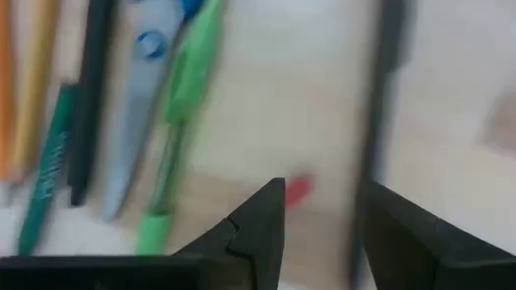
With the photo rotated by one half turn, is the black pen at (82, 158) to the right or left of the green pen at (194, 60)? Right
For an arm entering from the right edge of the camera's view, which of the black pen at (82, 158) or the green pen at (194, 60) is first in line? The green pen
